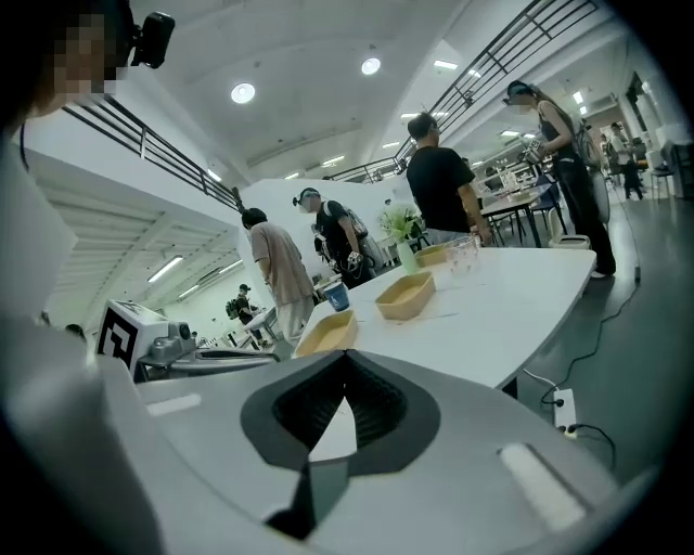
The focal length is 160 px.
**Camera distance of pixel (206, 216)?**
2037 mm

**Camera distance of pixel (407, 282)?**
485 mm

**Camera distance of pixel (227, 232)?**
2971 mm

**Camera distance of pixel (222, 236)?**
3287 mm

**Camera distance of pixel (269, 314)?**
2908 mm

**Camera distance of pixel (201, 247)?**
3071 mm

